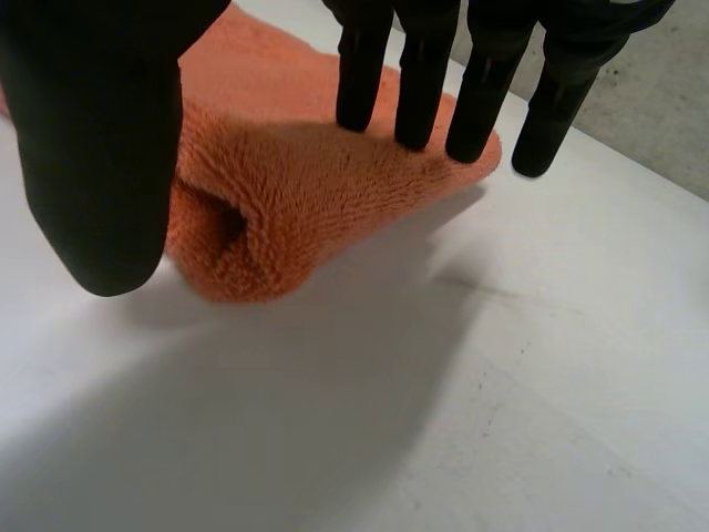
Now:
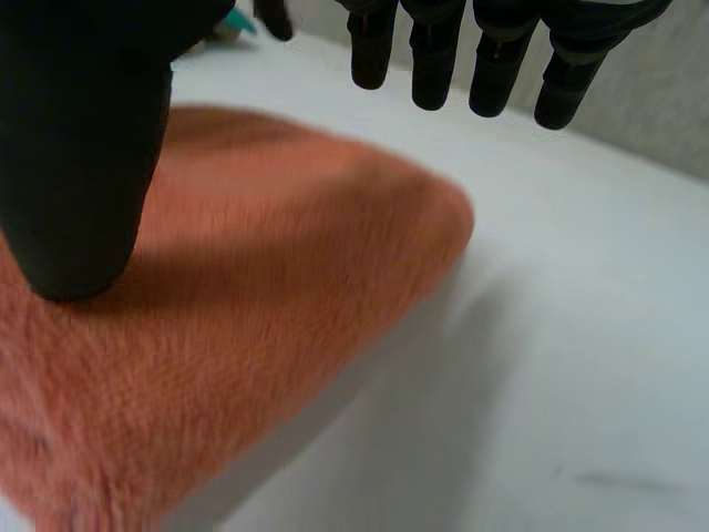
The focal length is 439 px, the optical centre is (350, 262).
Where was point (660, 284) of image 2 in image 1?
[536, 184]
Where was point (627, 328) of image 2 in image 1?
[502, 204]
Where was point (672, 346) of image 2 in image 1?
[536, 221]
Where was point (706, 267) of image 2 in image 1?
[575, 182]
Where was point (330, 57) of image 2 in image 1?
out of view
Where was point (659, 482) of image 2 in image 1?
[503, 291]
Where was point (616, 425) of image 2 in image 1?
[478, 255]
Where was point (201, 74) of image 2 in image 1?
out of view
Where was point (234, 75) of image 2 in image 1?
out of view
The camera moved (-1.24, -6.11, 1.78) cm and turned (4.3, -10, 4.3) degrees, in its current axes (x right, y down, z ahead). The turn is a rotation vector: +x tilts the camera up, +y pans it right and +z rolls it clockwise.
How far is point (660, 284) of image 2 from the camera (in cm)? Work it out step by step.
Match in image 1: (536, 184)
Lens distortion: small
With the camera's turn undone = (536, 184) rotated by (-4.3, 10, -4.3) degrees = (626, 194)
Disparity in y = 194 - 284 = -90 px
Pixels from centre = 194 - 262 = -68 px
Depth = (focal length * move down - pixels from centre * move ahead) / disparity = (439 * (-6.11) - (-68) * 1.78) / (-90) = (-2682.29 - (-121.04)) / (-90) = -2561.25 / (-90) = 28.5 cm
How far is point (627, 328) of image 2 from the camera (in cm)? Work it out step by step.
Match in image 1: (502, 204)
Lens distortion: small
With the camera's turn undone = (502, 204) rotated by (-4.3, 10, -4.3) degrees = (588, 219)
Disparity in y = 219 - 328 = -109 px
Pixels from centre = 219 - 262 = -43 px
Depth = (focal length * move down - pixels from centre * move ahead) / disparity = (439 * (-6.11) - (-43) * 1.78) / (-109) = (-2682.29 - (-76.54)) / (-109) = -2605.75 / (-109) = 23.9 cm
